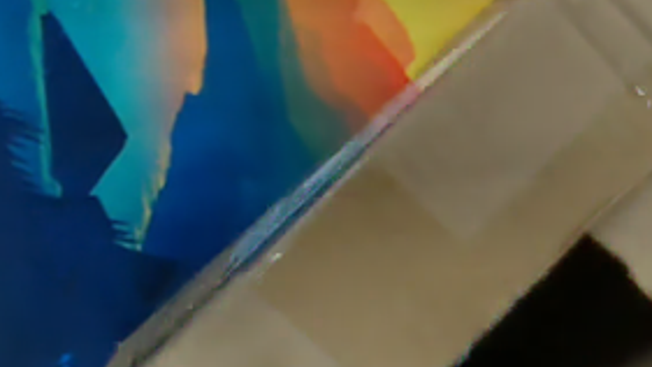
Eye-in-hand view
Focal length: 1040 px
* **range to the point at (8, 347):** 412 mm
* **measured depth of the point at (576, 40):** 252 mm
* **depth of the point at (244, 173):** 403 mm
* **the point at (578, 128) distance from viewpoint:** 254 mm
